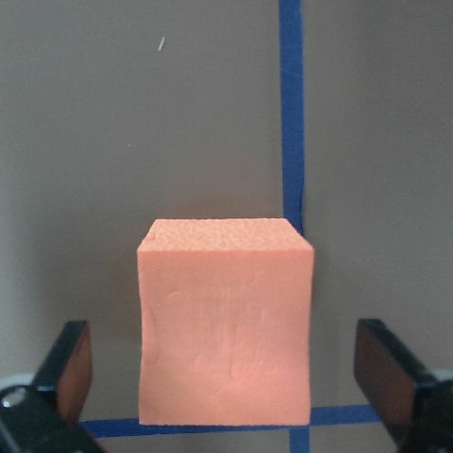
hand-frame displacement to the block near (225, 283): Right by 0.0 centimetres, up by 2.2 centimetres, back by 1.0 centimetres.
